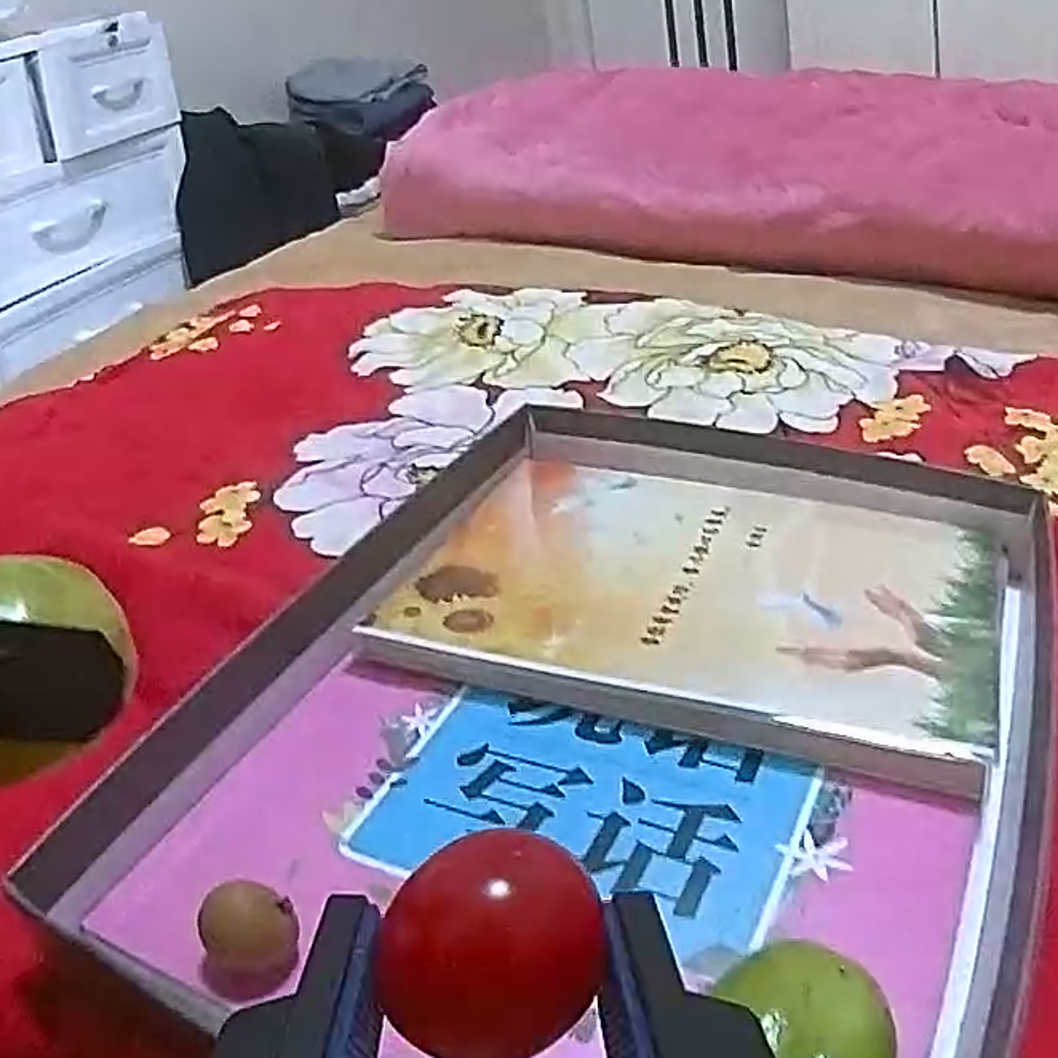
For the little brown fruit at column 242, row 927 to get to the small red tomato at column 489, row 967, it must be dragged across the image to the right.
Carrying the smaller green fruit at column 812, row 1031 to the small red tomato at column 489, row 967 means a horizontal move to the left in the frame.
With the small red tomato at column 489, row 967 as reference, camera depth of the little brown fruit at column 242, row 927: farther.
